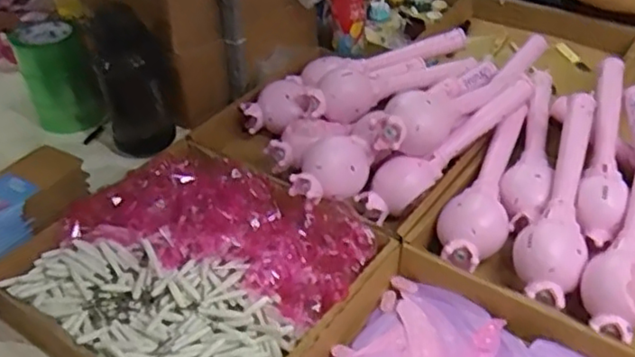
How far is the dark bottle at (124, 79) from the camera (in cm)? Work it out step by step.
Opposite edges: (112, 1), (155, 153)
True span: about 24.0 cm
Span in pixels = sqrt((155 - 112)^2 + (153 - 1)^2) = 158 px
Focal length: about 640 px
Depth = focal length * true span / span in pixels = 640 * 24.0 / 158 = 97.2 cm
